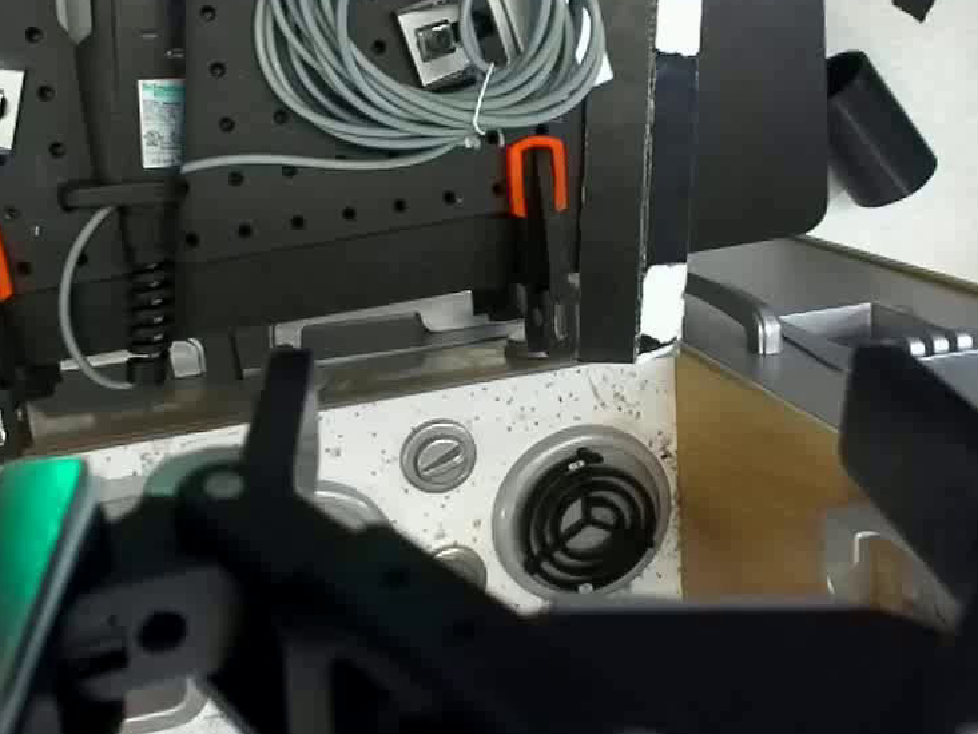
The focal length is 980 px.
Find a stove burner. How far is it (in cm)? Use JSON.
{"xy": [589, 524], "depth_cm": 69.0}
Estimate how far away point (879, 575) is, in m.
0.486
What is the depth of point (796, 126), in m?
0.550
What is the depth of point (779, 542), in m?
0.592
